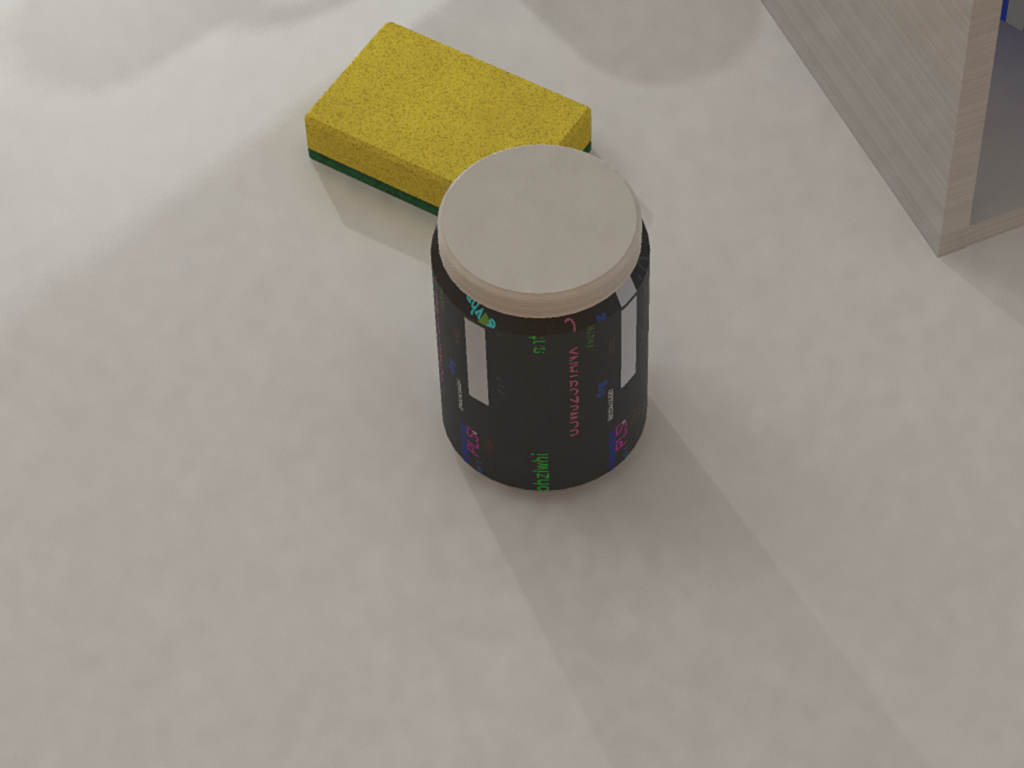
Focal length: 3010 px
Operator: The jar located at [542, 316] vs the sponge located at [431, 116]: is the first one farther from the camera? Return JSON.
Robot: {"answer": false}
Operator: Give an estimate of the distance between the jar located at [542, 316] and the sponge located at [431, 116]. Measure in feet. Return JSON.
Robot: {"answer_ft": 0.7}
Operator: Point [423, 211] — depth, in feet? Return JSON.
Robot: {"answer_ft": 4.5}
